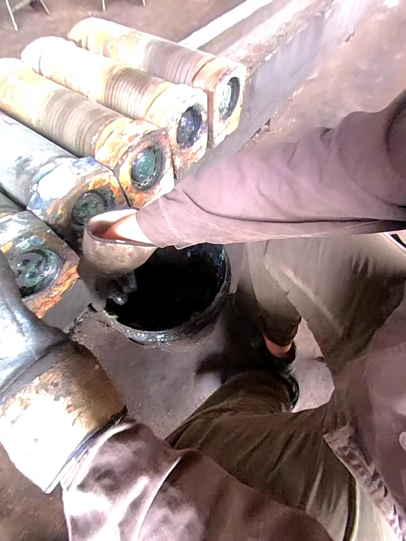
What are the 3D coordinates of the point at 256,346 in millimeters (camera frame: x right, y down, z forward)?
(158, 223, 698)

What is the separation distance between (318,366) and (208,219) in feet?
2.141

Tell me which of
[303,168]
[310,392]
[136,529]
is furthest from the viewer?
[310,392]

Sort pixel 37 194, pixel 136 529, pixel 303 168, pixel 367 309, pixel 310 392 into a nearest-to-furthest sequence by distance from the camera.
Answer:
pixel 136 529 → pixel 303 168 → pixel 367 309 → pixel 37 194 → pixel 310 392

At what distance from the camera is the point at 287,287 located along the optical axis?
1.374 ft

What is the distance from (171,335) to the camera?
1.528 feet

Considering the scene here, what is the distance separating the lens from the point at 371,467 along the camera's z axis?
0.909 feet

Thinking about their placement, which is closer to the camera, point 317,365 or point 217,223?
point 217,223

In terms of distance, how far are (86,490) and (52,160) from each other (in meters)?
0.497

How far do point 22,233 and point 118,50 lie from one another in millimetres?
651

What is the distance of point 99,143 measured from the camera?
0.485 metres

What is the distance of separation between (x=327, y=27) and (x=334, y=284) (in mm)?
1731

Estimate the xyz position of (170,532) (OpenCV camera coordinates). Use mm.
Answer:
(-24, 195, 176)

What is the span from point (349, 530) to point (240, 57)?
178.9 cm

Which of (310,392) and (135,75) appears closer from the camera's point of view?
(135,75)

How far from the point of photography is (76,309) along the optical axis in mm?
753

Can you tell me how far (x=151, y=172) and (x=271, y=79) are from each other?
2.903ft

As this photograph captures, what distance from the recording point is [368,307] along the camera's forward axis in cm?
35.7

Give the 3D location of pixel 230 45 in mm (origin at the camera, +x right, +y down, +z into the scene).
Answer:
(153, -1260, 1327)

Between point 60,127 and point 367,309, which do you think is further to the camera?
point 60,127

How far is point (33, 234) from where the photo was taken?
39.0 centimetres

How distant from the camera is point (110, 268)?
0.372 metres

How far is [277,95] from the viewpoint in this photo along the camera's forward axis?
3.929ft
